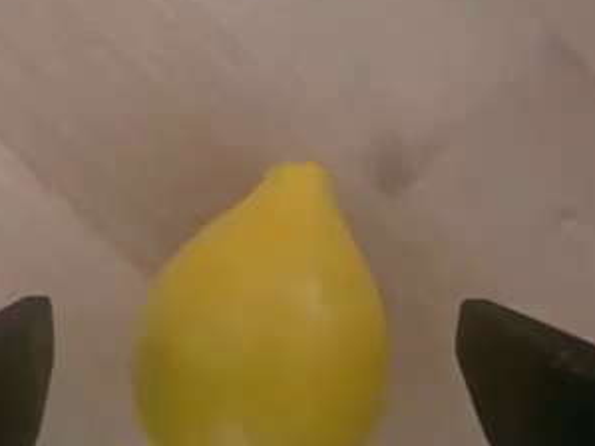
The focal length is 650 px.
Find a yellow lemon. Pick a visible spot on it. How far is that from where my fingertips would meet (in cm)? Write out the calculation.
Where the fingertips would meet: at (271, 321), depth ≈ 10.9 cm
Yellow lemon: at (259, 347), depth ≈ 9.9 cm
Forward = object depth − fingertip depth = 9.9 − 10.9 = -1.0 cm
Right of the fingertips ≈ -0.3 cm
Down from the fingertips ≈ 0.2 cm
Distance = √(forward² + right² + down²) = √((-1.0)² + (-0.3)² + 0.2²) = 1.1 cm
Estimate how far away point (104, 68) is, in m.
0.138
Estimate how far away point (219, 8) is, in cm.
13.7
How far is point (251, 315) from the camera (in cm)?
10.1
